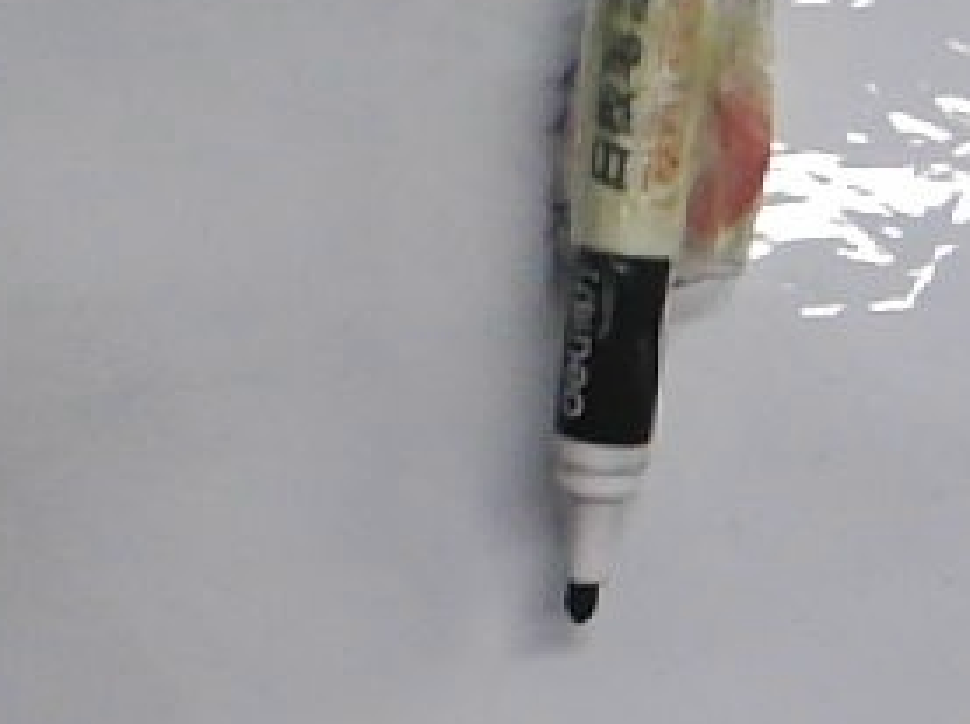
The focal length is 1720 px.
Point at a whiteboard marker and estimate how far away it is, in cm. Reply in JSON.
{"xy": [639, 99], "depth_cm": 22.8}
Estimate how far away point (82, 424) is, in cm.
25.4
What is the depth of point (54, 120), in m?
0.244
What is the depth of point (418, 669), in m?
0.268
